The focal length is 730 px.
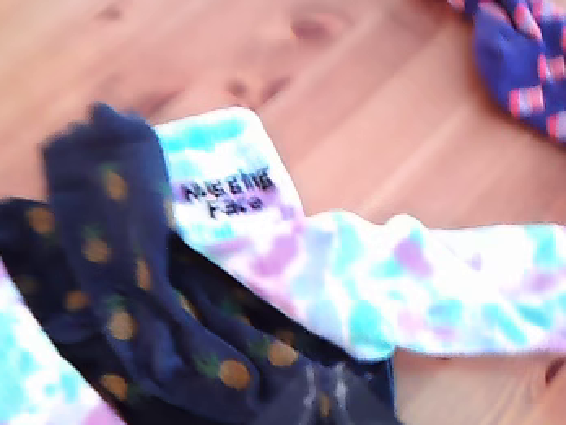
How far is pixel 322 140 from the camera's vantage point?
447 millimetres

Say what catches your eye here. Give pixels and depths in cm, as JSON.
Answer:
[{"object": "wooden table", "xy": [174, 12], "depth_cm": 51.0}]

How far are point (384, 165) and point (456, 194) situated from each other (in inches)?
1.78

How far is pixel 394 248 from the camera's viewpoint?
14.32 inches

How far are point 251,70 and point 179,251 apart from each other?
148 mm

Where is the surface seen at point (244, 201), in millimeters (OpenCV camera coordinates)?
(-22, -7, 425)

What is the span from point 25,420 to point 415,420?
188 millimetres

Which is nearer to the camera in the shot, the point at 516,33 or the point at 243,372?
the point at 243,372

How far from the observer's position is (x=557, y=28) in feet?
1.501

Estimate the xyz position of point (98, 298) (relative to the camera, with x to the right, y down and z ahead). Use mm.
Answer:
(-91, 43, 365)

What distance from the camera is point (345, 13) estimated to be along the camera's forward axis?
0.499 m

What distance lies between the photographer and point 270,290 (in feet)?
1.203

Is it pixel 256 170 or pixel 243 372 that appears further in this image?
pixel 256 170

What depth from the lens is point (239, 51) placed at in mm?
488

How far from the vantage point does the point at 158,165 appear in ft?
1.322

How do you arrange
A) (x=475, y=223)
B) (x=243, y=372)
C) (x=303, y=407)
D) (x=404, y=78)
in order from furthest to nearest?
(x=404, y=78), (x=475, y=223), (x=243, y=372), (x=303, y=407)

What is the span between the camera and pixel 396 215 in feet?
1.366

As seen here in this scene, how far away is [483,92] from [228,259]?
20.1 centimetres
